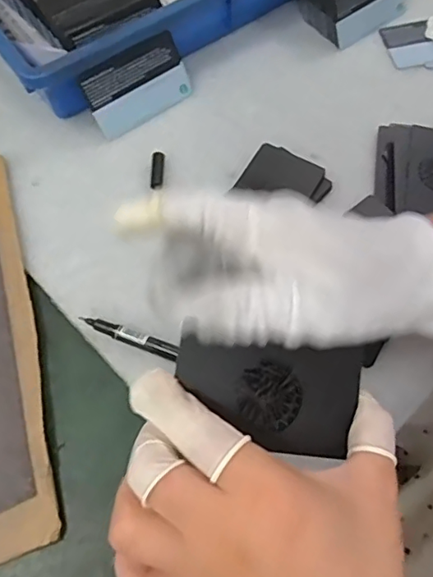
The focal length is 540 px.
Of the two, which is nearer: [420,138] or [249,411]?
[249,411]

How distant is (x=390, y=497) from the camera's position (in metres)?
0.223

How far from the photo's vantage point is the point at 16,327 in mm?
369

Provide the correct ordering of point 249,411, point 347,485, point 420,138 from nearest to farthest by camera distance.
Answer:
point 347,485 → point 249,411 → point 420,138

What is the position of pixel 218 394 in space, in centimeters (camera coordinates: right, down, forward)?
(0.2, 4.5, 24.4)

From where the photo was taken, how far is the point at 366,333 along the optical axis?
230 millimetres

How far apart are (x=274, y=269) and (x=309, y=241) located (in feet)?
0.061

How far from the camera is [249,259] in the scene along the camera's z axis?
227 mm

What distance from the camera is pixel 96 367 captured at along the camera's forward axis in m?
0.369

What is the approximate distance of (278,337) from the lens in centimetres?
22.3

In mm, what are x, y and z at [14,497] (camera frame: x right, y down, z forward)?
(-113, 116, 325)

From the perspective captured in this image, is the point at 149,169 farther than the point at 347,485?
Yes

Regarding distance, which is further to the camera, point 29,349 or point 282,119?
point 282,119

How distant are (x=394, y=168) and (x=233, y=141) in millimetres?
129

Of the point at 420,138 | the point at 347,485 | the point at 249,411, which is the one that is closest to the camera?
the point at 347,485

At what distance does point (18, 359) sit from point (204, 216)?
0.631ft

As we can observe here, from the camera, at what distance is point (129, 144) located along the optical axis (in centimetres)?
42.8

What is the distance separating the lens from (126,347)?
0.357 meters

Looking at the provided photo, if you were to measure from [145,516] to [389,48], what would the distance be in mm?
436

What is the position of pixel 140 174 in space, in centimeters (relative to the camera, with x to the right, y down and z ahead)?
(-5.9, -9.1, 41.6)

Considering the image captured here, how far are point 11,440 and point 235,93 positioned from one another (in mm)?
312

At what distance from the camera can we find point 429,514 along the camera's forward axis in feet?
1.446

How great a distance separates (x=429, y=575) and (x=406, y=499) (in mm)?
65
